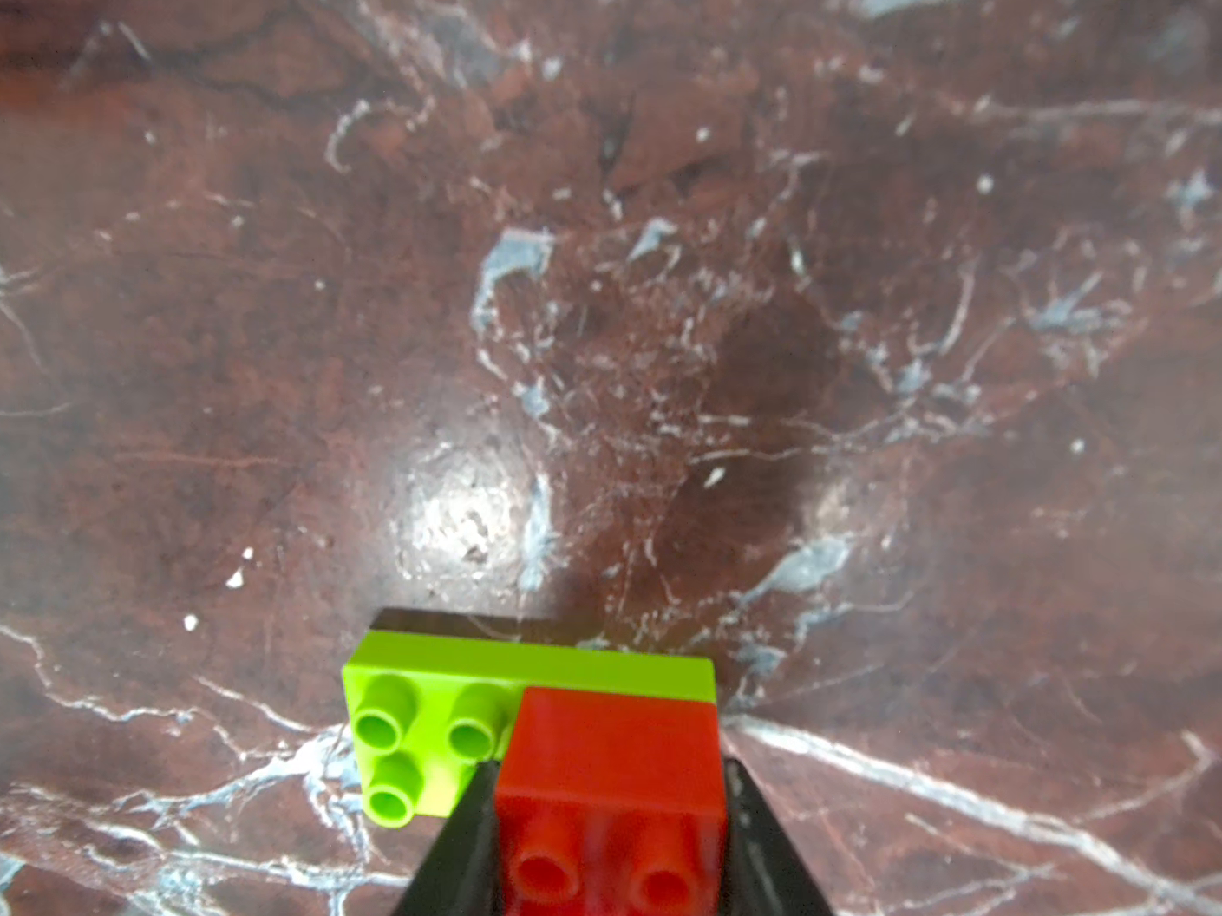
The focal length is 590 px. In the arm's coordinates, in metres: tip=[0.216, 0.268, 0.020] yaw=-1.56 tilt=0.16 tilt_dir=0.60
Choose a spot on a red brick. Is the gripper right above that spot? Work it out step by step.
Red brick: at (616, 743)
Where the gripper would land: (609, 786)
Offset right in the image ≈ 0.001 m
Offset up in the image ≈ 0.012 m
Image right, in the arm's axes = (cos(yaw), sin(yaw)) = (cos(-1.56), sin(-1.56)) = (0.011, -1.000)
Image up, in the arm's axes = (-sin(yaw), cos(yaw)) = (1.000, 0.011)
Move = offset right · image right + offset up · image up = 0.001 · (0.011, -1.000) + 0.012 · (1.000, 0.011) = (0.012, -0.001) m
Target = tip + move = (0.216, 0.268) + (0.012, -0.001) = (0.228, 0.267) m
Length of the move = √(0.012² + (-0.001)²) = 0.012 m
Lined up (within 0.02 m)? 0.012 < 0.02, so yes
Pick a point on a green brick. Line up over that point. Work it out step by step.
Green brick: at (416, 706)
Where the gripper would land: (609, 786)
Offset right in the image ≈ -0.035 m
Offset up in the image ≈ 0.006 m
Image right, in the arm's axes = (cos(yaw), sin(yaw)) = (cos(-1.56), sin(-1.56)) = (0.011, -1.000)
Image up, in the arm's axes = (-sin(yaw), cos(yaw)) = (1.000, 0.011)
Move = offset right · image right + offset up · image up = -0.035 · (0.011, -1.000) + 0.006 · (1.000, 0.011) = (0.006, 0.035) m
Target = tip + move = (0.216, 0.268) + (0.006, 0.035) = (0.222, 0.303) m
Length of the move = √(0.006² + 0.035²) = 0.036 m
Already lined up (within 0.02 m)? 0.036 ≥ 0.02, so no
